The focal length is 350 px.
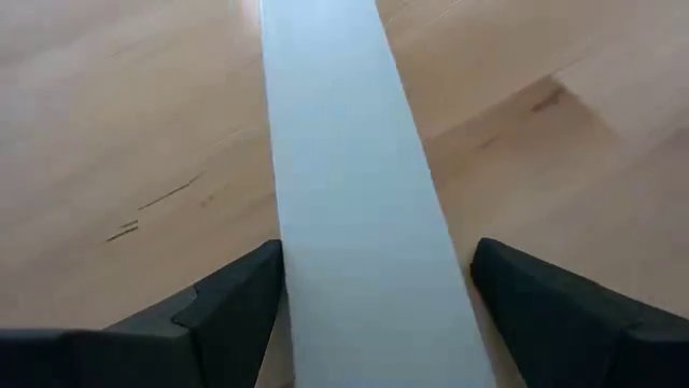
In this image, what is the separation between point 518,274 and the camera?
84mm

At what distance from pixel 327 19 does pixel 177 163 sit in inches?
3.31

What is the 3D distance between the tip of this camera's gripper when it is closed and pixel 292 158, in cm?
4.5

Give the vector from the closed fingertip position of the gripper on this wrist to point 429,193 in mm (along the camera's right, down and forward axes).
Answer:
(16, -20, 2)

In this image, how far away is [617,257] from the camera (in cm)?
10.1

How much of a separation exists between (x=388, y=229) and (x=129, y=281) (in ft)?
0.299

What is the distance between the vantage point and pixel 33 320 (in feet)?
0.394

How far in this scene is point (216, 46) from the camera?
0.154m

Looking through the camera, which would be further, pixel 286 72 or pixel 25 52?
pixel 25 52

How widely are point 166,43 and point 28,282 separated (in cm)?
11.3

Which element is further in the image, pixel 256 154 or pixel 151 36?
pixel 151 36

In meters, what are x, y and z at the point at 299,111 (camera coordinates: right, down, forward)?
(-0.017, -0.032, 0.128)

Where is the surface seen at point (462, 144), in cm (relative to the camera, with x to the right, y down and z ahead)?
(4.0, -1.8, 12.1)

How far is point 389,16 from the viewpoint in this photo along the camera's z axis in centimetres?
14.7

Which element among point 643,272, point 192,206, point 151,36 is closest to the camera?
point 643,272

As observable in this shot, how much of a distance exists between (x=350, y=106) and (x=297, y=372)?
3.48 inches

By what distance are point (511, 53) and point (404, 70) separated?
4.1 centimetres

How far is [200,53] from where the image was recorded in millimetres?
155

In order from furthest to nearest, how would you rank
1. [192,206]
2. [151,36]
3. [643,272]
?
1. [151,36]
2. [192,206]
3. [643,272]

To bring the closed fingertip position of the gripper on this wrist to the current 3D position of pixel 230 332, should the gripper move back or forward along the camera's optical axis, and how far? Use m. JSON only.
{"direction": "back", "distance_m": 0.039}

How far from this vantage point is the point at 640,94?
0.118 meters

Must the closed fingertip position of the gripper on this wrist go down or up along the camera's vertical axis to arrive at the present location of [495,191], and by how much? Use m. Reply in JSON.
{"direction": "up", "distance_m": 0.021}

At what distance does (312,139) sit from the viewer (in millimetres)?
123

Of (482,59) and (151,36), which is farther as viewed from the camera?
(151,36)

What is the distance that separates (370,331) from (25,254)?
0.437ft

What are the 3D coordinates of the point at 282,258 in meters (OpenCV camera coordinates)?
(-0.019, 0.018, 0.104)

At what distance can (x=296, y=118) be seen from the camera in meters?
0.127
